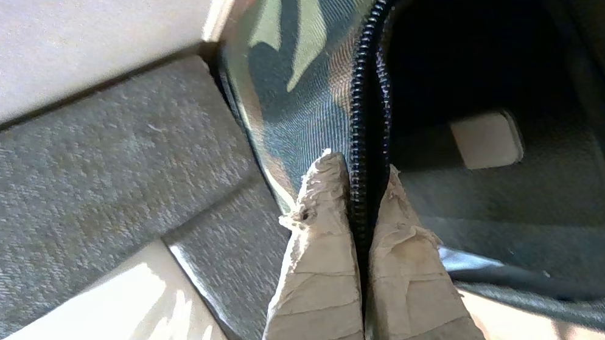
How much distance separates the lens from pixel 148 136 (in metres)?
0.653

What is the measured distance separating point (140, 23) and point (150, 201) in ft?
0.889

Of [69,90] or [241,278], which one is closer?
[69,90]

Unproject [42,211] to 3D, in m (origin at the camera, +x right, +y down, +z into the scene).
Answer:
(-0.384, 0.063, 0.592)

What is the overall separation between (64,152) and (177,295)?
29.1cm

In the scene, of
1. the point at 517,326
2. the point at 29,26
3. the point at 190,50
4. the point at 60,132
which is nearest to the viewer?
the point at 29,26

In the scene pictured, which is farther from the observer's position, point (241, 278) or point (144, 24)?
point (241, 278)

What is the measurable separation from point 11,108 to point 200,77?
27.3 cm

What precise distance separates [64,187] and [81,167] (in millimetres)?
37

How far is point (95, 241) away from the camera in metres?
0.612

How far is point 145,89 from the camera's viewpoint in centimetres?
66.0

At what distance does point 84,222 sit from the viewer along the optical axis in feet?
1.998

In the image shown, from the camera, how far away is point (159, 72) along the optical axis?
2.208ft

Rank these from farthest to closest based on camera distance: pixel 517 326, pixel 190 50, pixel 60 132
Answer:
pixel 190 50, pixel 60 132, pixel 517 326

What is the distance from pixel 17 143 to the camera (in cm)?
59.1

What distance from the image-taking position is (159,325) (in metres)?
0.668

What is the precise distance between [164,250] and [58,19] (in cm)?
39.8

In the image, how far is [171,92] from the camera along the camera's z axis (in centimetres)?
67.2

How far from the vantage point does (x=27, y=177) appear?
1.934 feet

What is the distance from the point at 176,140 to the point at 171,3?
0.227 m

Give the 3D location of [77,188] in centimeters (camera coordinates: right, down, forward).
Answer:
(-34.1, 2.9, 61.0)

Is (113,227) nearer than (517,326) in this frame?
No

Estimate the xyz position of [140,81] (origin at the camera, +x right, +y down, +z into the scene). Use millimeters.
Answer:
(-264, -144, 661)
